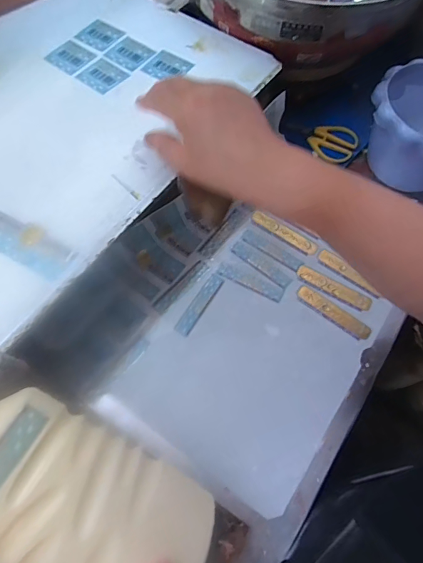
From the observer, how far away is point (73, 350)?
0.436 meters

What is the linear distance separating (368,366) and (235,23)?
421mm

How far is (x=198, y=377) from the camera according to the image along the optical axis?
45.3 centimetres

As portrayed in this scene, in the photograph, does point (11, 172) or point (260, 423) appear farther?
point (260, 423)

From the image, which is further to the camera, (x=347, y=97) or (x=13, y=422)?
(x=347, y=97)

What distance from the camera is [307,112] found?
602 millimetres

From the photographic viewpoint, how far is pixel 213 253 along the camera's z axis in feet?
1.653

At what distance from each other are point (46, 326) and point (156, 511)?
0.230m

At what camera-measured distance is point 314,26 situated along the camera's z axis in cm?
42.9

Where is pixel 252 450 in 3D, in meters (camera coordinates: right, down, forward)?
(0.042, 0.174, 0.425)

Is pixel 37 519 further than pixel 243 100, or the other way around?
pixel 243 100

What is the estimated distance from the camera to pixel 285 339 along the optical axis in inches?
18.09

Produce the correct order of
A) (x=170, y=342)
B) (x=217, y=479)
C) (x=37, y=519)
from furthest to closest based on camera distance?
(x=170, y=342) → (x=217, y=479) → (x=37, y=519)

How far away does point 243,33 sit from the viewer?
0.468 m

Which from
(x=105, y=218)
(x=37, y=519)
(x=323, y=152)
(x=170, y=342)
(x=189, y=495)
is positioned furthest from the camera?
(x=323, y=152)

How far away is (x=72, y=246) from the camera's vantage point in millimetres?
359

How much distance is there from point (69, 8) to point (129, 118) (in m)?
0.203

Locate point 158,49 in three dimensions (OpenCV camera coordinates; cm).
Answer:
(-6.2, -27.2, 46.8)

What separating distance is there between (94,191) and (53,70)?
17.8cm

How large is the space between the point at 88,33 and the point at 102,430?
44.9cm

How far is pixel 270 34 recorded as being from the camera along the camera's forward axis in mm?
446

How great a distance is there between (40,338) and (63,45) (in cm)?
33.9

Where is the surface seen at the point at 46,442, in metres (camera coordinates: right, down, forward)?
(-0.110, 0.107, 0.276)
